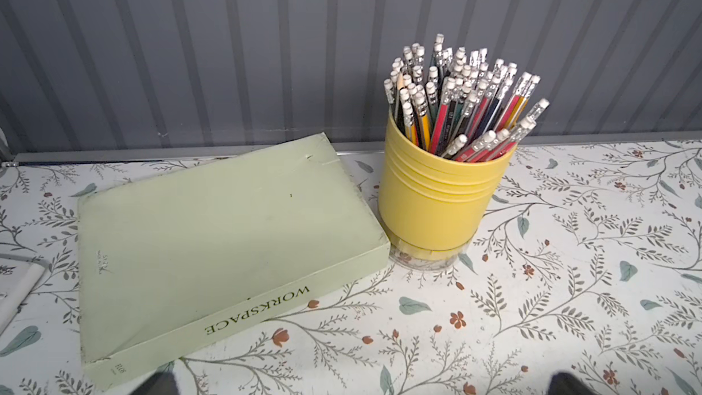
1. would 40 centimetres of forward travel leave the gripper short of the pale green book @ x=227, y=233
No.
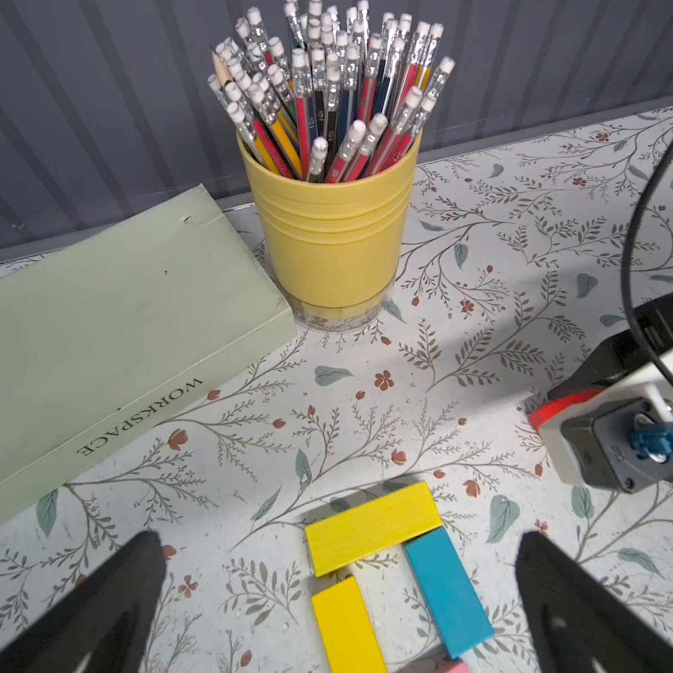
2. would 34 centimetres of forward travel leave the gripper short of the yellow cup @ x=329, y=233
No.
